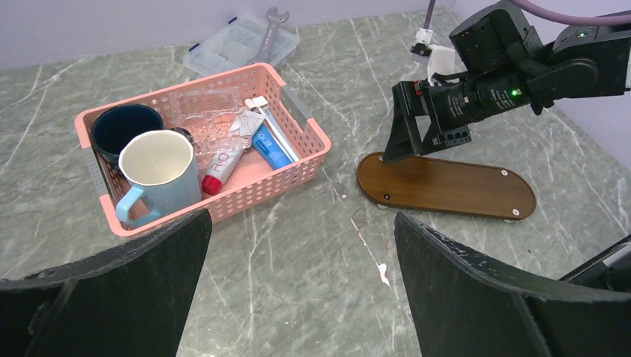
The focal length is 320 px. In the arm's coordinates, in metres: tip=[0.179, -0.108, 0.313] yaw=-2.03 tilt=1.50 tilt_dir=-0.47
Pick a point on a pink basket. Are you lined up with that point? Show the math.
Pink basket: at (255, 184)
Spot straight below the gripper: (269, 333)
Error right in the picture ~ -0.037 m
Error up in the picture ~ 0.170 m
Picture right, in the arm's axes = (cos(yaw), sin(yaw)) = (cos(-2.03), sin(-2.03)) = (-0.443, -0.896)
Picture up, in the arm's axes = (-sin(yaw), cos(yaw)) = (0.896, -0.443)
Move = error right * picture right + error up * picture up = -0.037 * (-0.443, -0.896) + 0.170 * (0.896, -0.443) = (0.169, -0.042) m
Goal = tip + move = (0.179, -0.108) + (0.169, -0.042) = (0.348, -0.150) m
Length of the move = sqrt(0.169**2 + (-0.042)**2) = 0.174 m
Lined up (within 0.02 m)? 0.174 >= 0.02, so no
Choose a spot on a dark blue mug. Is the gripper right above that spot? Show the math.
Dark blue mug: at (130, 119)
Spot straight below the gripper: (269, 333)
Error right in the picture ~ -0.222 m
Error up in the picture ~ 0.256 m
Picture right, in the arm's axes = (cos(yaw), sin(yaw)) = (cos(-2.03), sin(-2.03)) = (-0.443, -0.896)
Picture up, in the arm's axes = (-sin(yaw), cos(yaw)) = (0.896, -0.443)
Move = error right * picture right + error up * picture up = -0.222 * (-0.443, -0.896) + 0.256 * (0.896, -0.443) = (0.328, 0.086) m
Goal = tip + move = (0.179, -0.108) + (0.328, 0.086) = (0.507, -0.022) m
Length of the move = sqrt(0.328**2 + 0.086**2) = 0.339 m
Lined up (within 0.02 m)? 0.339 >= 0.02, so no
